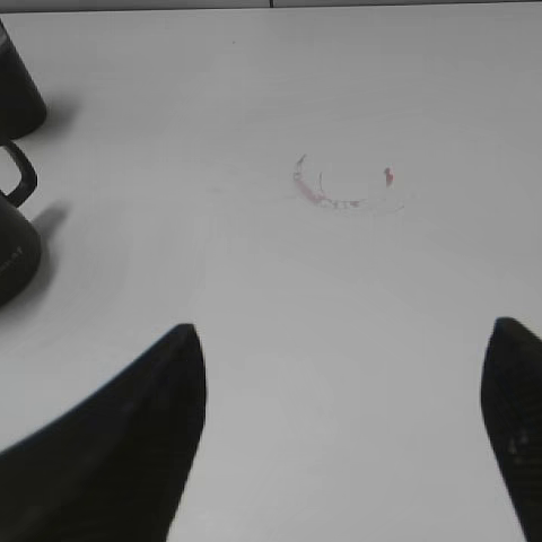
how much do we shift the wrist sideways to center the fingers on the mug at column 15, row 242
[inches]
8.5 inches to the left
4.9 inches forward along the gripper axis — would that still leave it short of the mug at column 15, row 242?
yep
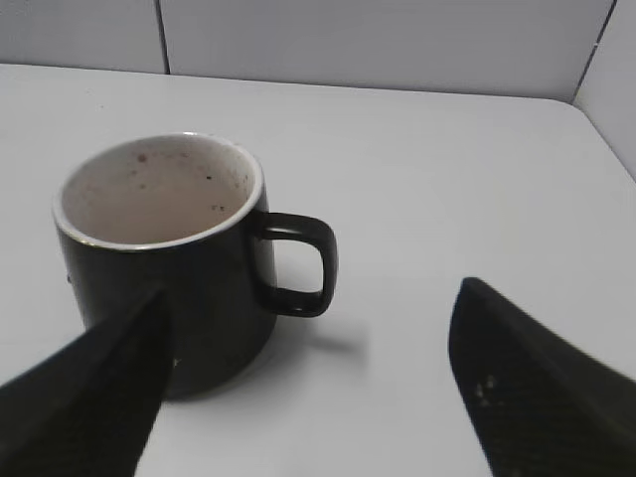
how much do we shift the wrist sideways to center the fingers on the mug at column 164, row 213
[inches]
2.9 inches to the left
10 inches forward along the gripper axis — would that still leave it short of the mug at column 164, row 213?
nope
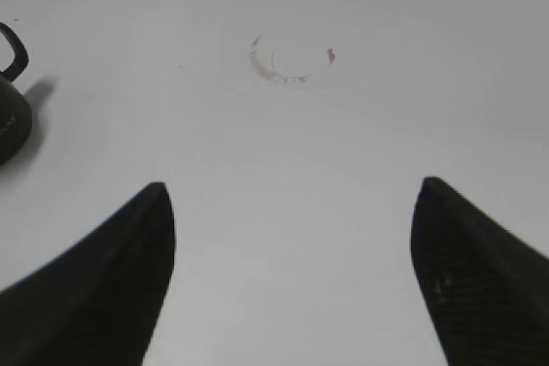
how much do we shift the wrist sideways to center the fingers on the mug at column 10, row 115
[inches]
8.5 inches to the left
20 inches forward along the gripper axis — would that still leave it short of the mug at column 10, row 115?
nope
